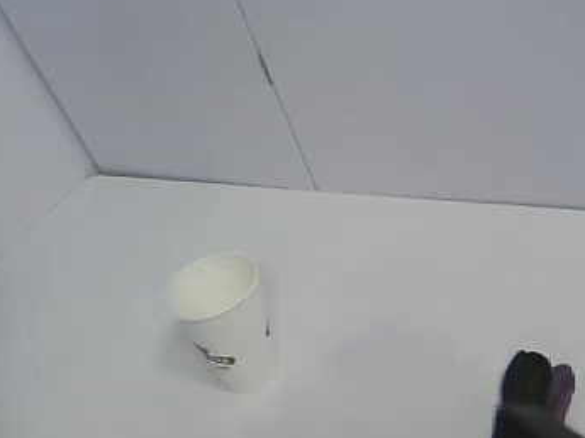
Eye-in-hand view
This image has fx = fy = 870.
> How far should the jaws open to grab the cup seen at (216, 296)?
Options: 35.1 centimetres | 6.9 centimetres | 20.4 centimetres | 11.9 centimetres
6.9 centimetres
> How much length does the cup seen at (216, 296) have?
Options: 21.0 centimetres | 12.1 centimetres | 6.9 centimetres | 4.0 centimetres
12.1 centimetres
